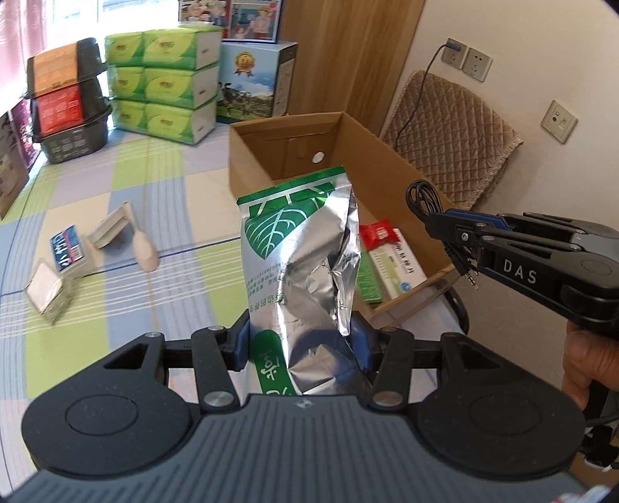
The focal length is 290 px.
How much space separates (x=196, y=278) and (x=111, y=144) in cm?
43.1

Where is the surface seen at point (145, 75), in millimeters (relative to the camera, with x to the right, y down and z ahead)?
(-318, -343, 442)

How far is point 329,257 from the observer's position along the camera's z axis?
0.146m

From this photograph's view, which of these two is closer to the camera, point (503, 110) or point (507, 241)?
point (507, 241)

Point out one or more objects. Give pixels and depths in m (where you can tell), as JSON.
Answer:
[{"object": "blue pack", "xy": [66, 248], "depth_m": 0.310}, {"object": "beige block", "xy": [114, 228], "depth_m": 0.340}, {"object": "red packet", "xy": [381, 234], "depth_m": 0.408}, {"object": "clear-wrapped pack", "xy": [48, 292]}, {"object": "black cable", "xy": [422, 199]}, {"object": "quilted chair", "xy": [453, 143], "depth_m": 0.711}]

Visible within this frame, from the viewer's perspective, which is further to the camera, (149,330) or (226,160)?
(226,160)

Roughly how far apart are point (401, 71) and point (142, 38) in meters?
0.829

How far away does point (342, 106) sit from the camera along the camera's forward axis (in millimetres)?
868

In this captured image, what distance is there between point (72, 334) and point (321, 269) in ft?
1.142

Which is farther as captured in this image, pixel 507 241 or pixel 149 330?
pixel 149 330

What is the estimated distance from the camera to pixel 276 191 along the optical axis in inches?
6.45

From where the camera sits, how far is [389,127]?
2.920 feet

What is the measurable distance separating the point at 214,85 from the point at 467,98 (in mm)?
658

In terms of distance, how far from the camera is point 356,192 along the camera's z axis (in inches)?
20.49

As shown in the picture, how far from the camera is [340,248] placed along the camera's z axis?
5.91 inches

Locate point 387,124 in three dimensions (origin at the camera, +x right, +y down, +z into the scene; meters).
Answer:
(0.308, -0.448, 0.970)

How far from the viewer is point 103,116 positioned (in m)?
0.451

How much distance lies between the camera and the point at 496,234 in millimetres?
133
